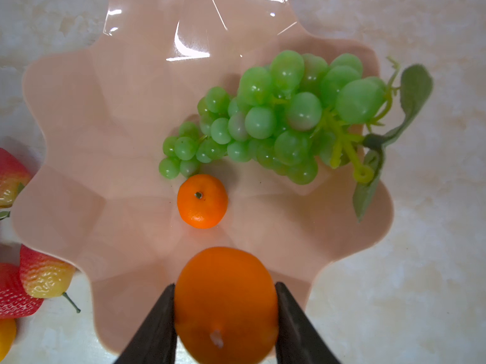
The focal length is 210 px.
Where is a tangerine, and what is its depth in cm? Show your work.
Position in the image: (224, 299)
Endpoints: (174, 309), (277, 309)
Size in pixels = 277 - 174 = 103 px
True size: about 3.9 cm
Depth = focal length * true size / size in pixels = 210 * 3.9 / 103 = 8.0 cm
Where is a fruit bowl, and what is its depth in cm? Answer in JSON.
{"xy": [109, 95], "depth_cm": 18.4}
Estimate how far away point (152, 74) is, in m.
0.19
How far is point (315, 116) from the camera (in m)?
0.11
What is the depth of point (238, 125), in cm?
14.5
